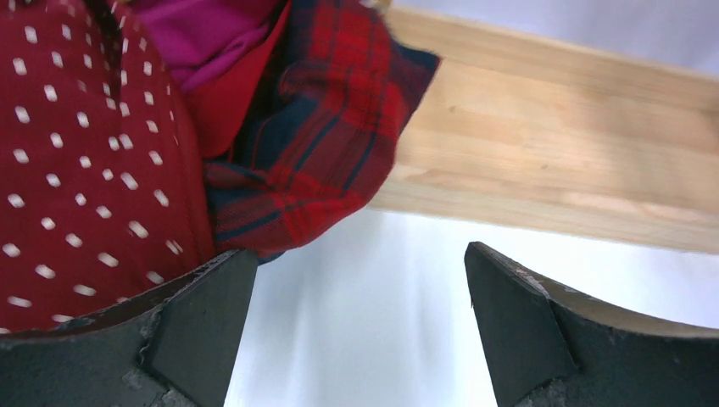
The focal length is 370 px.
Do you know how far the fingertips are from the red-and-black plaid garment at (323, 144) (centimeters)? I'd put it at 5.9 cm.
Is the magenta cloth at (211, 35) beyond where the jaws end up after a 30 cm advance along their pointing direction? no
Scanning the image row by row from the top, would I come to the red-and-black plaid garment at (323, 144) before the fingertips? Yes.
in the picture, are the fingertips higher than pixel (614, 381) Yes.
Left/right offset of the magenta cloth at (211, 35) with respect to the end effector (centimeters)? Roughly 8.9 cm left for the magenta cloth at (211, 35).
